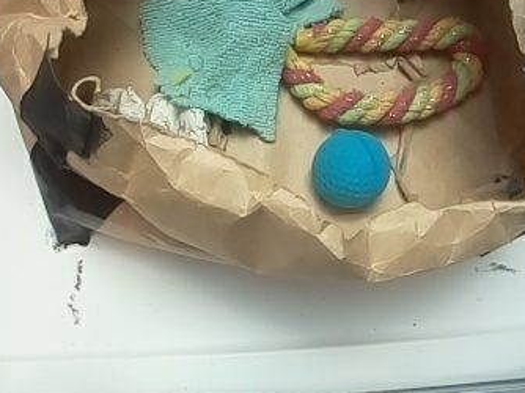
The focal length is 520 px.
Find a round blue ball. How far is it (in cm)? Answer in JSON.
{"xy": [354, 168], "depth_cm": 26.4}
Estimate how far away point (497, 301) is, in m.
0.28
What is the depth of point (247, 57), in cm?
28.2
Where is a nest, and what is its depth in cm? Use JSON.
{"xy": [231, 198], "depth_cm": 18.6}
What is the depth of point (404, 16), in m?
0.29
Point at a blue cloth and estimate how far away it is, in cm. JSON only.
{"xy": [222, 35], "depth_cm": 28.4}
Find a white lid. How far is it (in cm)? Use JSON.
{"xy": [280, 323], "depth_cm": 28.2}
